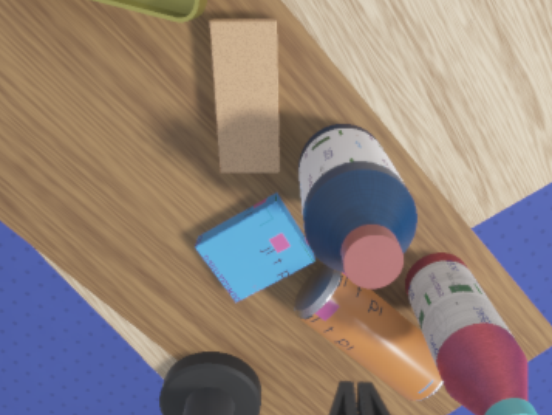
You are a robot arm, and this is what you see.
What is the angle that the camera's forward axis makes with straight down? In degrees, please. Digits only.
22
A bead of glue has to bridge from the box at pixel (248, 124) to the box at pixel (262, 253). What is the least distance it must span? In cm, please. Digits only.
2
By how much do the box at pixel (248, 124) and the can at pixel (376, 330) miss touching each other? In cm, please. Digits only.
9
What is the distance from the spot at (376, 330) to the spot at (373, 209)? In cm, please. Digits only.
16
